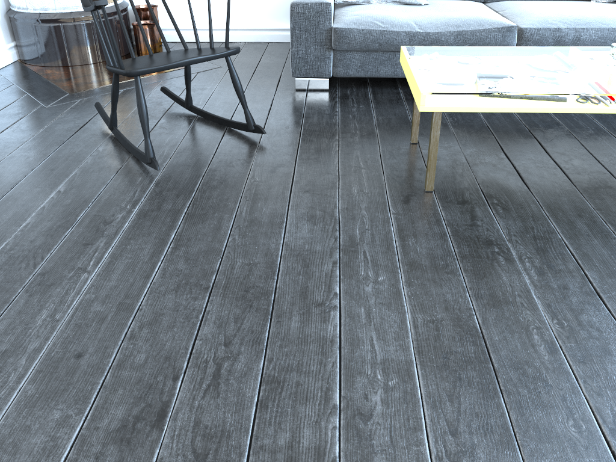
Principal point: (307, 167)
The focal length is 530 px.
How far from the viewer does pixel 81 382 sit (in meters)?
1.17

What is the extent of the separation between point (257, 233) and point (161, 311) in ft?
1.37

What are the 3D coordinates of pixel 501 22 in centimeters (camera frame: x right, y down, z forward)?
(100, -75, 274)

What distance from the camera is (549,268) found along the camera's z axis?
1512 mm

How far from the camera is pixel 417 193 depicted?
1.91 m

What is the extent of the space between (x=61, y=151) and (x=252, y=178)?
0.88 metres

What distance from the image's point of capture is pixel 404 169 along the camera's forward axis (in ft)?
6.80

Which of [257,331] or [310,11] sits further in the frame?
[310,11]

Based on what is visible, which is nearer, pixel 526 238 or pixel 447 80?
pixel 526 238

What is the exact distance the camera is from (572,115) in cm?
258

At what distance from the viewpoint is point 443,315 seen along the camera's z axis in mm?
1345

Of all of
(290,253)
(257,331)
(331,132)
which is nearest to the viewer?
(257,331)

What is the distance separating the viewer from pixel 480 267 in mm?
1514

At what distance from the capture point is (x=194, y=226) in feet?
5.67

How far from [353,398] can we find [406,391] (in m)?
0.12

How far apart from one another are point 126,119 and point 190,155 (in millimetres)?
575

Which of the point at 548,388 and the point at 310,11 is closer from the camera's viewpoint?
the point at 548,388

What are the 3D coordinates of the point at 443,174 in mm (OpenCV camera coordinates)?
(519, 24, 2035)

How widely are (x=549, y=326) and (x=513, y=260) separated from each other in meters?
0.26

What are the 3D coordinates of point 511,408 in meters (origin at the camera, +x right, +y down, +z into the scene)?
(0.42, 0.50, 1.10)

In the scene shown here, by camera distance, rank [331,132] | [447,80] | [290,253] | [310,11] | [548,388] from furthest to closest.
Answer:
1. [447,80]
2. [310,11]
3. [331,132]
4. [290,253]
5. [548,388]

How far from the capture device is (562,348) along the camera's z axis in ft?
4.09

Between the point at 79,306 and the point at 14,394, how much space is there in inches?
11.0
